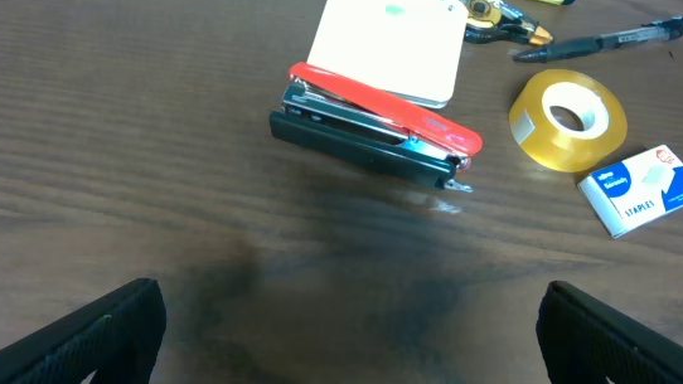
Q: is the tape roll at (567, 150) more right than the gripper fingers
True or false?
A: True.
Q: Which is nearer to the fingers' tips: the stapler at (340, 118) or the small blue-and-white box at (645, 186)?
A: The stapler.
Q: Tell me the distance from the viewpoint to the tape roll at (567, 150).
A: 204 mm.
